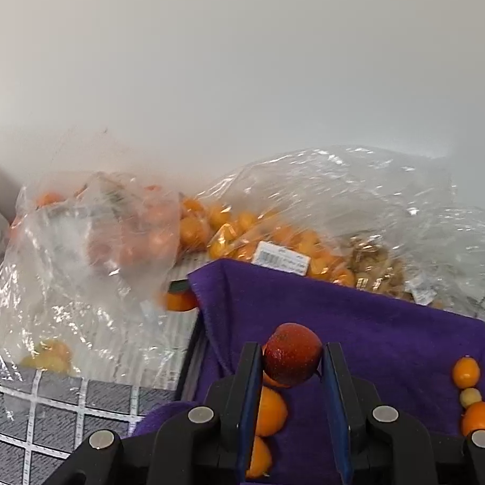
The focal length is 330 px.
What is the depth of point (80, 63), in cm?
27.1
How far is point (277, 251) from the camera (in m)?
0.345
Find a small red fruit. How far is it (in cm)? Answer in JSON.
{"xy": [291, 352], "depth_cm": 11.1}
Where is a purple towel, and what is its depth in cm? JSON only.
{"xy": [404, 347], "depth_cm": 33.2}
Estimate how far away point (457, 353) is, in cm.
33.8
